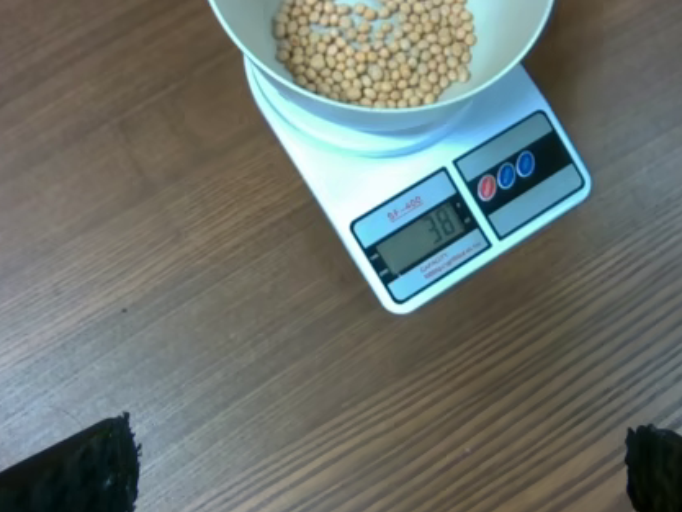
Looking through the camera, the spot at pixel (673, 499) is about 8cm away.
distance from the spot at pixel (311, 198) to the spot at pixel (190, 38) is roughly 13cm
The z-distance from the camera to the spot at pixel (311, 198) is 33cm.
The camera sees the spot at pixel (326, 413) at a depth of 31cm.
A string stretched from the spot at pixel (501, 314) to the spot at pixel (179, 462) would measure 21cm.
